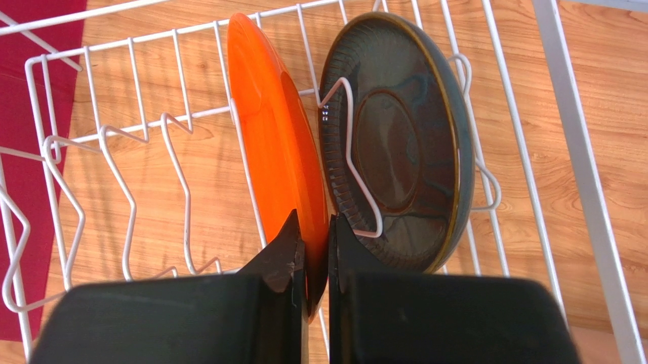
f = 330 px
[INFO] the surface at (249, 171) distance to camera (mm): 231
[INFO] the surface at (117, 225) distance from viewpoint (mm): 242
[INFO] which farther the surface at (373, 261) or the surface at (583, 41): surface at (583, 41)
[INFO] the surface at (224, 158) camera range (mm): 245
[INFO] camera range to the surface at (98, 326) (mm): 32
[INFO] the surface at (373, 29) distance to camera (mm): 147
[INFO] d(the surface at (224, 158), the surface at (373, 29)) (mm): 147
